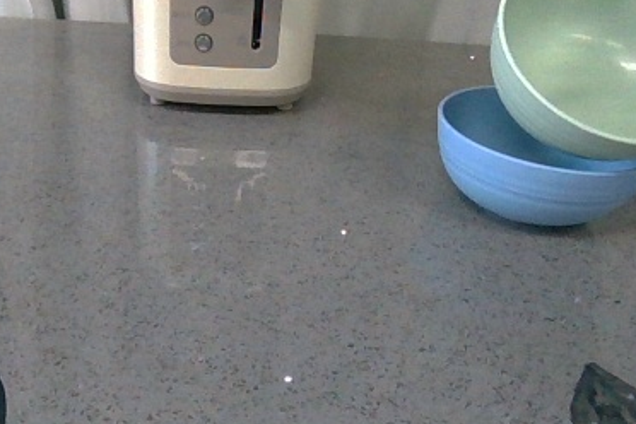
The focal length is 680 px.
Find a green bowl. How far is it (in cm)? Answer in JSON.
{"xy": [585, 81], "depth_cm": 44.9}
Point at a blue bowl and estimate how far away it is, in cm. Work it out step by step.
Position in the image: (520, 178)
Opposite edges: (438, 127), (622, 204)
Apparent size = √((622 − 438)² + (204 − 127)²) = 199 px
Real size ≈ 11.5 cm
Distance = focal length × real size ÷ apparent size = 680 × 11.5 ÷ 199 = 39.3 cm
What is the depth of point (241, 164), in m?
0.495
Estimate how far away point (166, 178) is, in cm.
47.3
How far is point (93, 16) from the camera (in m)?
0.792
